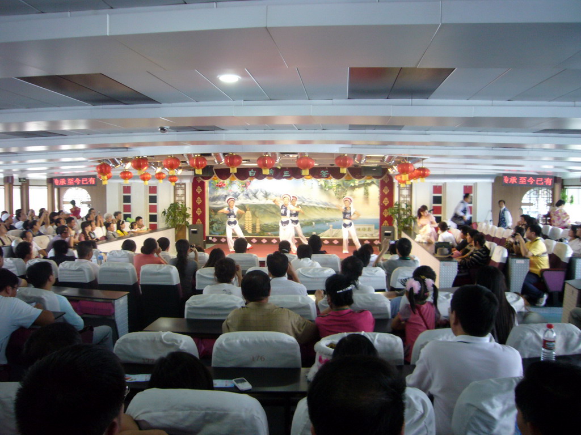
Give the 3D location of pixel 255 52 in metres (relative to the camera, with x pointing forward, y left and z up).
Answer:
(3.01, 0.27, 1.24)

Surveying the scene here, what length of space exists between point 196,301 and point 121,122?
129 inches

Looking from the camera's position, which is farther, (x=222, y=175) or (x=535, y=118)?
(x=222, y=175)

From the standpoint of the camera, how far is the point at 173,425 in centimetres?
160

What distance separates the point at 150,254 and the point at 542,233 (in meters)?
10.9

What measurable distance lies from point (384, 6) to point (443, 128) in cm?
504

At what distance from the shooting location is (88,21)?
2727mm

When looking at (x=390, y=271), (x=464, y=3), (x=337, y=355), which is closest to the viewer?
(x=337, y=355)

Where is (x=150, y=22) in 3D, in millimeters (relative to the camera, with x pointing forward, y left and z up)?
(2660, 937, 1304)

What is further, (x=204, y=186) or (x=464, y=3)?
(x=204, y=186)

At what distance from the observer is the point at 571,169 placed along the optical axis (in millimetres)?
11891

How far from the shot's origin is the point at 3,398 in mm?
1841

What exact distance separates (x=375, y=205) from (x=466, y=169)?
3.64 m

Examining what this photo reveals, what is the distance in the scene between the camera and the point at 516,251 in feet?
24.1

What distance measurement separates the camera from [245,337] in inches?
96.7

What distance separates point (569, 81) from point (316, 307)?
3505 mm

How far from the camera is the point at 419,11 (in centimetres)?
248

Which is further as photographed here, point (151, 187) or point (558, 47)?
point (151, 187)

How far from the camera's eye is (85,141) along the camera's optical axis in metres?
7.82

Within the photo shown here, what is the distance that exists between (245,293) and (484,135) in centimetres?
593

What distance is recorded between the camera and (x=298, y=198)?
51.7 ft

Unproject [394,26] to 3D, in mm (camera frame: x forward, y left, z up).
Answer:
(2551, -662, 1225)

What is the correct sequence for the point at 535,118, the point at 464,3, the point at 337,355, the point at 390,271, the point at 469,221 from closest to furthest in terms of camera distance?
the point at 337,355, the point at 464,3, the point at 535,118, the point at 390,271, the point at 469,221
